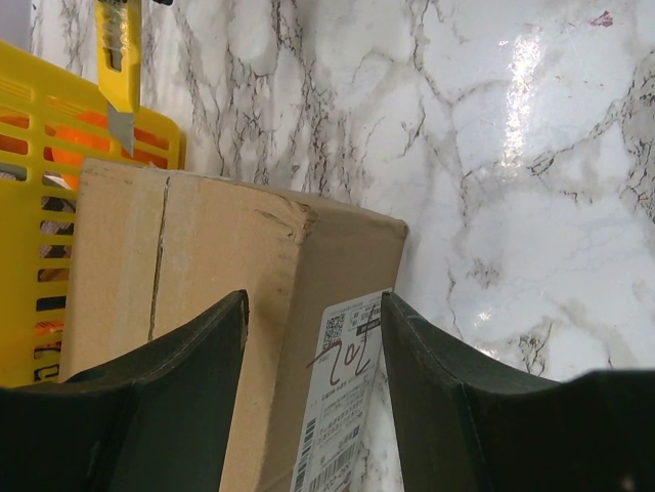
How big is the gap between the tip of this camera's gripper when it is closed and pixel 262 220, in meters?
0.037

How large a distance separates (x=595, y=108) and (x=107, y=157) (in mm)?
287

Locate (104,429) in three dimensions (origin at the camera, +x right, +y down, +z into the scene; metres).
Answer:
(-0.032, 0.025, 0.056)

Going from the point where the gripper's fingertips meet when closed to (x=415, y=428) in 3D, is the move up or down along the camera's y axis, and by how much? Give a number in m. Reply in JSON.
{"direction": "down", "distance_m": 0.022}

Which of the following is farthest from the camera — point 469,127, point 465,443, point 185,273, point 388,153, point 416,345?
point 388,153

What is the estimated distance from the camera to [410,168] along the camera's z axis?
0.233 metres

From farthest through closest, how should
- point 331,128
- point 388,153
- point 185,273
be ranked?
point 331,128 → point 388,153 → point 185,273

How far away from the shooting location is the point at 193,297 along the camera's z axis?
0.177m

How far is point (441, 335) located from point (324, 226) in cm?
7.1

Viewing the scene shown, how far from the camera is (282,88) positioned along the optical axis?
11.05 inches

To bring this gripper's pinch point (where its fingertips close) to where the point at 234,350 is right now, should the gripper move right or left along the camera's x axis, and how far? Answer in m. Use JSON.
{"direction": "left", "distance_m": 0.024}

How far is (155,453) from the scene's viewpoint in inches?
2.80

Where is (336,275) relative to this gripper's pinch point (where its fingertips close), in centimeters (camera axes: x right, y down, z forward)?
(0.9, -0.8, 2.3)

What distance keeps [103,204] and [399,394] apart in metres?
0.186

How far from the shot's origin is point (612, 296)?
7.22 inches

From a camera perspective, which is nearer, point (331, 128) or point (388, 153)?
point (388, 153)

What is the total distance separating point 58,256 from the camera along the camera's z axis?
251mm

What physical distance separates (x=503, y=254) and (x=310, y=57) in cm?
17.8

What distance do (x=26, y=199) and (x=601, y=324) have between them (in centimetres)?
31.3

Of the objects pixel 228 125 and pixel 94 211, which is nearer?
pixel 94 211

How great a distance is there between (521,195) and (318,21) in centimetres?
17.4

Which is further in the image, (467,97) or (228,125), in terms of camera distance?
(228,125)

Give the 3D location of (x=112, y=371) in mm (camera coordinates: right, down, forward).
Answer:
(-42, 23, 76)

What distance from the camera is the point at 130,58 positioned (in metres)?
0.175

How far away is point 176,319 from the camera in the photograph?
7.26 inches

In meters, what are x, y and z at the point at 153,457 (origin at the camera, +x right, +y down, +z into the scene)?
(-0.032, 0.037, 0.070)

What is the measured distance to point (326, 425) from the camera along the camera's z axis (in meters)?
0.202
